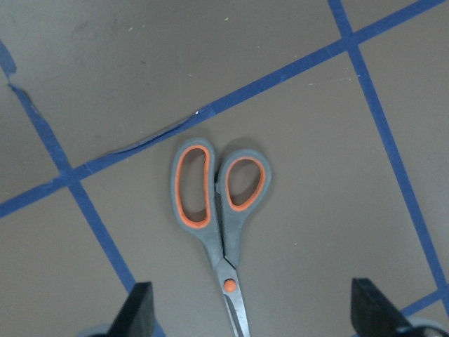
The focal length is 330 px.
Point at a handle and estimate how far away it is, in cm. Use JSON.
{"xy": [205, 228], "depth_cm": 25.2}
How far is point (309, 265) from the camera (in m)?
0.272
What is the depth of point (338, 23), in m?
0.250
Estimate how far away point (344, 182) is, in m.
0.266
